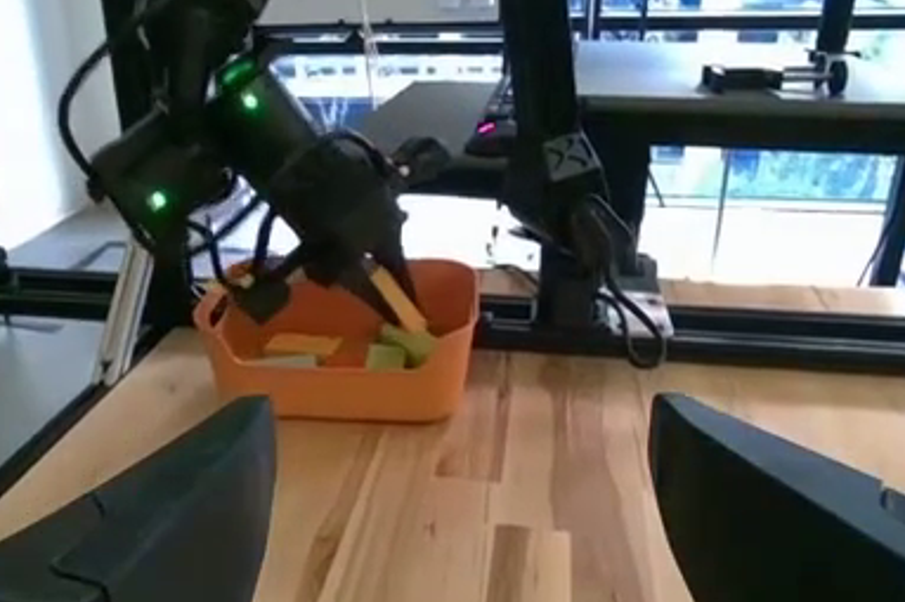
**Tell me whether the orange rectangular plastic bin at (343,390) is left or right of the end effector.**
left

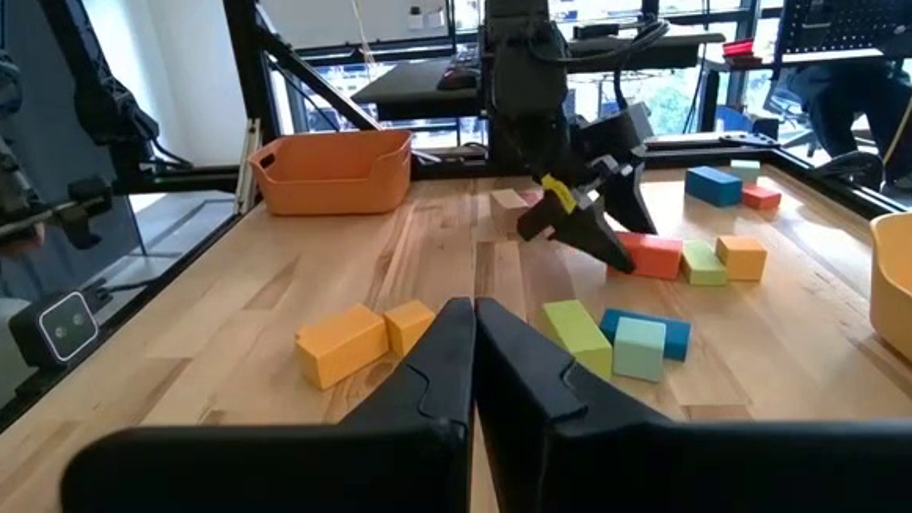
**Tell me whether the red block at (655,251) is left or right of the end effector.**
right

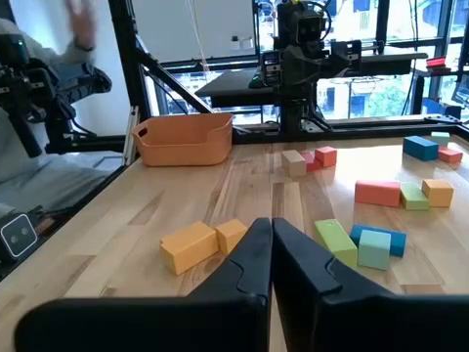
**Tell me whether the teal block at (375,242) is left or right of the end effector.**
right

